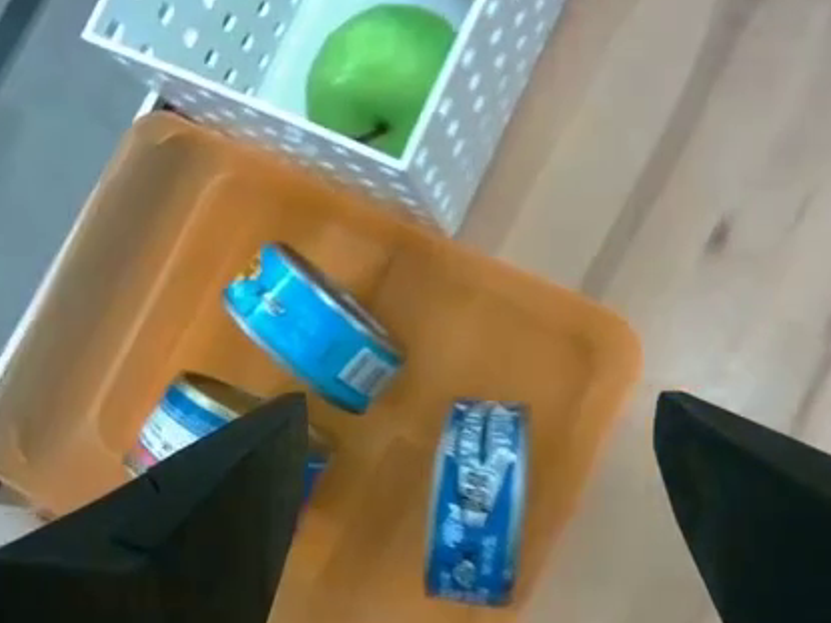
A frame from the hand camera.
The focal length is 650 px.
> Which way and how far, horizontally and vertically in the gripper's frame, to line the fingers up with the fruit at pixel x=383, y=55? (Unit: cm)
left: 2.9 cm, then up: 6.0 cm
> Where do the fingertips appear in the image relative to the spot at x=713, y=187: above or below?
below
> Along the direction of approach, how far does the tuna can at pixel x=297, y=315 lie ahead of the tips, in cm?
14.4 cm
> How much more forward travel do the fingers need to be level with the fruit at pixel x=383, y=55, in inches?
7.5 in
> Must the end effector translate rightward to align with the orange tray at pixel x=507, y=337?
yes
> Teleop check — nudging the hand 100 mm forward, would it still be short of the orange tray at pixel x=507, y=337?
yes
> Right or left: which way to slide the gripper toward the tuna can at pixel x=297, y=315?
left
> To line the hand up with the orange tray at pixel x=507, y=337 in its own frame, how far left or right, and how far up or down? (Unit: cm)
right: 3.0 cm, then down: 7.3 cm
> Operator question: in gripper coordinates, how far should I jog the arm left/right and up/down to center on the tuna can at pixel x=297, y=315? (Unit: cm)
left: 6.2 cm, then down: 3.7 cm
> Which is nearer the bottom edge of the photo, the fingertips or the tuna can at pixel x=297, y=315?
the fingertips
